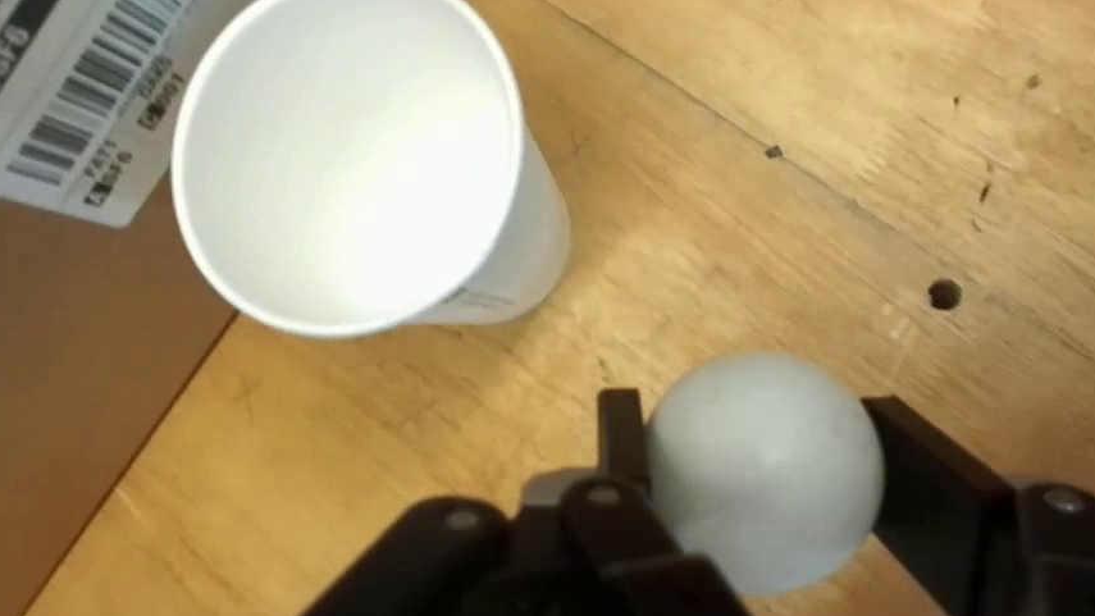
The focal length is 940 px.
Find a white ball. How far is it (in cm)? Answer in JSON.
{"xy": [766, 453], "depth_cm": 14.3}
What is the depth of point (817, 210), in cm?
29.8
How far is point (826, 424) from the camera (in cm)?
14.7
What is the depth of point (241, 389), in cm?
33.9
